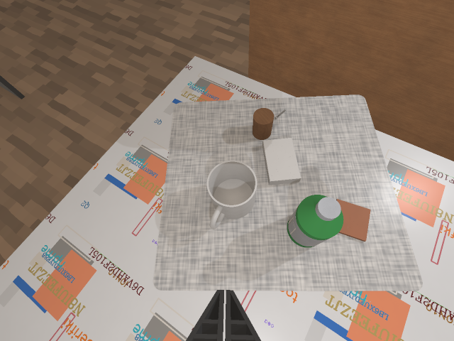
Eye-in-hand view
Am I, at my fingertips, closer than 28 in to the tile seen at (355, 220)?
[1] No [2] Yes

2

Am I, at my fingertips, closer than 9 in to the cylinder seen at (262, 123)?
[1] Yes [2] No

2

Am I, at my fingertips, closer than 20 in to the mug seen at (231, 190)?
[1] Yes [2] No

1

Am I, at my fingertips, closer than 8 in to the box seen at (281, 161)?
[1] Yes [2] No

2

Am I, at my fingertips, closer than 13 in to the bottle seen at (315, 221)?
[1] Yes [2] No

1

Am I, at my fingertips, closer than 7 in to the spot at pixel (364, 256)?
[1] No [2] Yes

1

